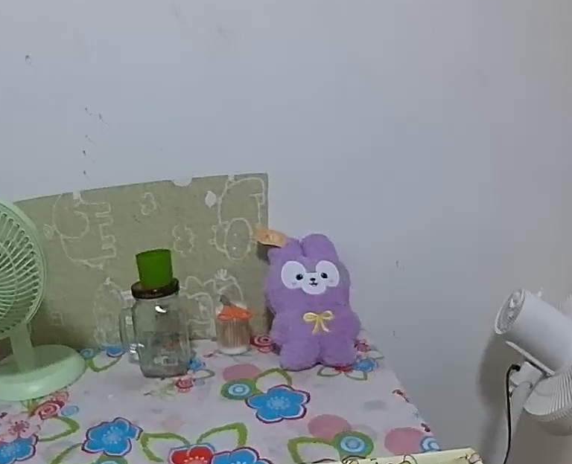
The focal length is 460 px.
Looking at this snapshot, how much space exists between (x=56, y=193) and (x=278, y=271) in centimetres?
39.6

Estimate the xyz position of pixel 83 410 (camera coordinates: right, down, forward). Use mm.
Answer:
(-277, 236, 548)

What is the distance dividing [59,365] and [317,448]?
0.438 meters

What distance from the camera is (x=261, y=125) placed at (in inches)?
29.31

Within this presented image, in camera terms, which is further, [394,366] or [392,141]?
[394,366]

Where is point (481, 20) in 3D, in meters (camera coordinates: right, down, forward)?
(0.377, -0.426, 0.763)

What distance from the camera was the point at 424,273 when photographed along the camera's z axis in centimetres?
82.8

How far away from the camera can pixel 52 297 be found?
73.6 cm

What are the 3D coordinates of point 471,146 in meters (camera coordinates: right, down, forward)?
(0.344, -0.174, 0.800)

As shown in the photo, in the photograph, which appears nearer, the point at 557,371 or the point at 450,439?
the point at 557,371

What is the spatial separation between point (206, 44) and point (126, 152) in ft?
0.734

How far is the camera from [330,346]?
2.161ft

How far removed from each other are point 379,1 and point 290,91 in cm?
24.2

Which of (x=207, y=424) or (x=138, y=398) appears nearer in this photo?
(x=207, y=424)

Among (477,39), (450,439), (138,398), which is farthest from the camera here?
(450,439)

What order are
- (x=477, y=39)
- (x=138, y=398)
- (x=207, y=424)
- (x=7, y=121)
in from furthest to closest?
(x=477, y=39) → (x=7, y=121) → (x=138, y=398) → (x=207, y=424)

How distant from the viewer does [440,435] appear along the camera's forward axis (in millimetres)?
900

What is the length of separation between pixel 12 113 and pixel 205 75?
33.4cm

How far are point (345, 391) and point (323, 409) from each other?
5.5cm

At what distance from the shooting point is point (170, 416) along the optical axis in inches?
21.04

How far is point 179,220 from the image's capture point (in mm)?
752

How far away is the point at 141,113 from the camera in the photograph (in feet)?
2.339

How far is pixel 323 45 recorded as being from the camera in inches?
29.01
